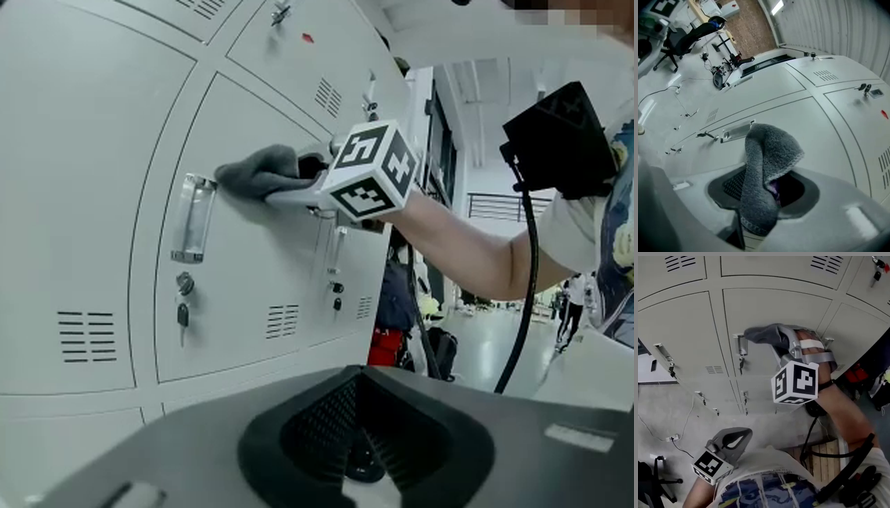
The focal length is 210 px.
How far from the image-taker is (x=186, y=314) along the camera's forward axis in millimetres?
227

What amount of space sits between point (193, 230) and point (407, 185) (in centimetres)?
26.1

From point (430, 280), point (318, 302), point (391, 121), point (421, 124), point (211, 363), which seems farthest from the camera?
point (421, 124)

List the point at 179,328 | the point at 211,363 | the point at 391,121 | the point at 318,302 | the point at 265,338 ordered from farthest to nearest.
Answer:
the point at 318,302 → the point at 265,338 → the point at 211,363 → the point at 179,328 → the point at 391,121

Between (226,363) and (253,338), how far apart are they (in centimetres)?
5.7

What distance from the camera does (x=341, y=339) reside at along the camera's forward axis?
51.3cm

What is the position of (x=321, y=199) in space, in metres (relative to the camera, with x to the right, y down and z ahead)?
(0.004, -0.067, 0.253)

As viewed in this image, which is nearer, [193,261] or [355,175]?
[355,175]

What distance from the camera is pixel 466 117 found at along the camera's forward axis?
155.07 inches

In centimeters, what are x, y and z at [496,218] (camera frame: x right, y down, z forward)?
(528.5, -116.7, 483.7)

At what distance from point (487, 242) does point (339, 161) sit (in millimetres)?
248

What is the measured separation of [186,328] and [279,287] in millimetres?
156

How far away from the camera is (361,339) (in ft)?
1.918

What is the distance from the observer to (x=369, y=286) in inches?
23.02

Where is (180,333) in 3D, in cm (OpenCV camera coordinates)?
(-18.3, 10.1, 25.4)

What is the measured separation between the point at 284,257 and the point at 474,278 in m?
0.315

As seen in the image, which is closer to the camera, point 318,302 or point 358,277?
point 318,302

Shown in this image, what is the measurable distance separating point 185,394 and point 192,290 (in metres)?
0.152

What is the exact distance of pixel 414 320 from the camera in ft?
3.129

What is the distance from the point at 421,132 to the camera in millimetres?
1947

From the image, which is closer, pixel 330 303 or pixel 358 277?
pixel 330 303

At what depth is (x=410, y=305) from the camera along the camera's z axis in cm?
94.4

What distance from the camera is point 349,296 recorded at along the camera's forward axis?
51.8cm
